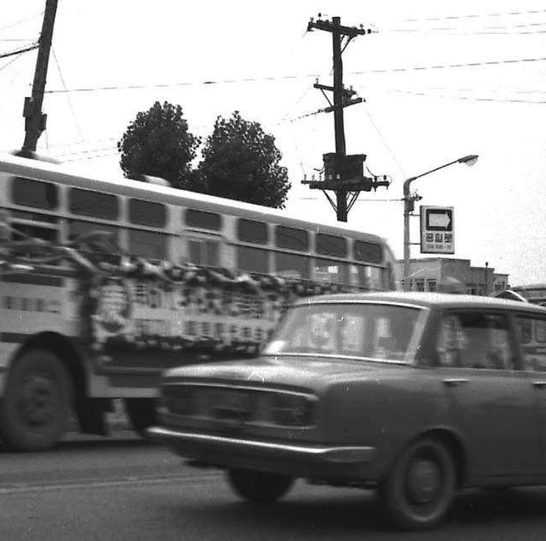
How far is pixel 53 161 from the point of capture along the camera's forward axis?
1281 cm

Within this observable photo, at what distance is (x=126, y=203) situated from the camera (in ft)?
44.4

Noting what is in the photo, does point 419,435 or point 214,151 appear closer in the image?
point 419,435

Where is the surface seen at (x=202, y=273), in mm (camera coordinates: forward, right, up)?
(14300, -842, -41)

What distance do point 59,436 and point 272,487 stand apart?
14.7 ft

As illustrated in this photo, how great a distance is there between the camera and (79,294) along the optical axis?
12.6 metres

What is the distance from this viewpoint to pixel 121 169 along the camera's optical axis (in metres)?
40.8

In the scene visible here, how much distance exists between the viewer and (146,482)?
9363 millimetres

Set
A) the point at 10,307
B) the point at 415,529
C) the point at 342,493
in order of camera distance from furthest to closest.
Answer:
1. the point at 10,307
2. the point at 342,493
3. the point at 415,529

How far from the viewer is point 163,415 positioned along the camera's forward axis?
791 centimetres

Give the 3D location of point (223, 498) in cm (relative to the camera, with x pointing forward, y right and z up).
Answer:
(855, -35, -162)

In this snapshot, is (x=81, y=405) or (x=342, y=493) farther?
(x=81, y=405)

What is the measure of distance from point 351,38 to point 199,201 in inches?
886

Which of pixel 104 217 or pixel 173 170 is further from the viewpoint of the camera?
pixel 173 170

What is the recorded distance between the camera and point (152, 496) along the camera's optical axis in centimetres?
850

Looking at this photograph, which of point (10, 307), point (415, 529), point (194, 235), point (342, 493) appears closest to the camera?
point (415, 529)

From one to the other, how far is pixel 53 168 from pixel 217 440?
238 inches

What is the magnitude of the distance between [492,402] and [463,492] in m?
1.82

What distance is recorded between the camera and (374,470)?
703cm

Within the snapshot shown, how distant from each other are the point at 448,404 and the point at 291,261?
27.9ft

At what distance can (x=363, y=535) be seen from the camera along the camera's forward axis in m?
7.17

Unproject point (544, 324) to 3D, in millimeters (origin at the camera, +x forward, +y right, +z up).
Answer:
(8544, 1901, -374)

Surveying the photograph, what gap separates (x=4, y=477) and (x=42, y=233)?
11.9 feet
